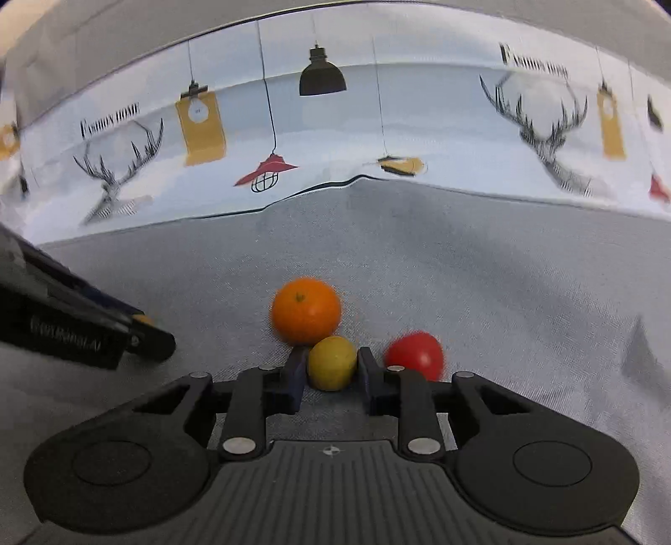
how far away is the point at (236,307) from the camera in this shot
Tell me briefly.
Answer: Somewhere near 7.3 in.
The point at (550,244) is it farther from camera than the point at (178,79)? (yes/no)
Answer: No.
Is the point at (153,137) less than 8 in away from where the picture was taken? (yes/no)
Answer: No.
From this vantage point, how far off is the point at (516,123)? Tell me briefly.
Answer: Approximately 12.3 in.
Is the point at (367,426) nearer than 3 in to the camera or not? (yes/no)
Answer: No.
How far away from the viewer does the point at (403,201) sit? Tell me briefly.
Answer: Roughly 9.4 in.
